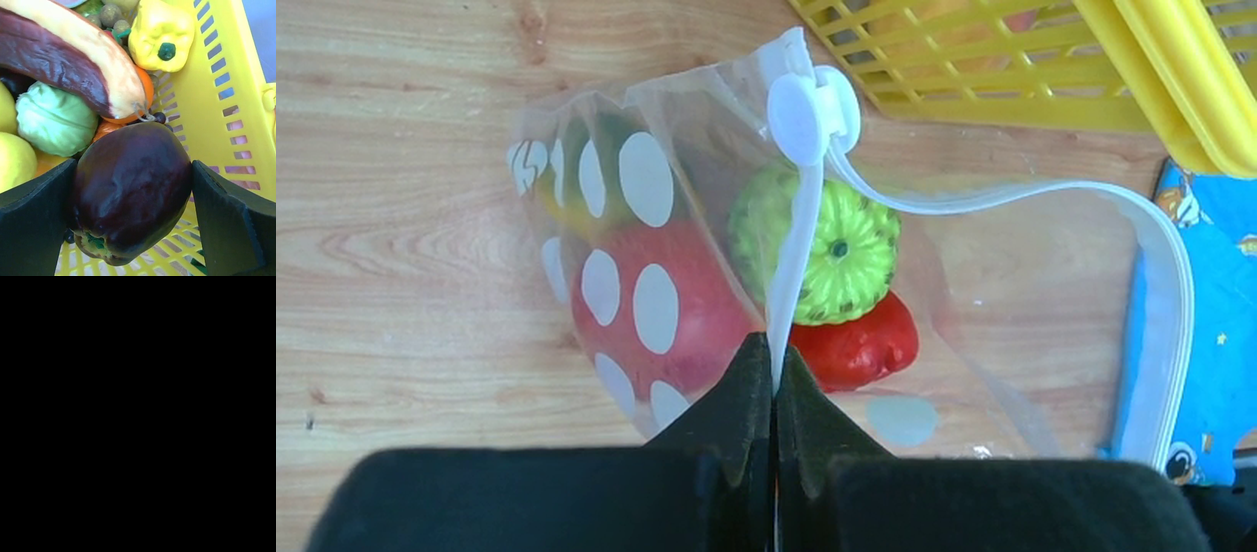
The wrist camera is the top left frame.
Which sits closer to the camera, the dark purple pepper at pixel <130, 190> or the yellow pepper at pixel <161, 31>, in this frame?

The dark purple pepper

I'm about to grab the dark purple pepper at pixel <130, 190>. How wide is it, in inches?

3 in

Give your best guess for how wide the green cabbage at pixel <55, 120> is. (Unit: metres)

0.09 m

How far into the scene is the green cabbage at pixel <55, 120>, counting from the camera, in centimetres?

25 cm

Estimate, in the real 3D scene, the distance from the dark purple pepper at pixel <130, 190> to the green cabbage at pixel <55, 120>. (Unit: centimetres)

17 cm

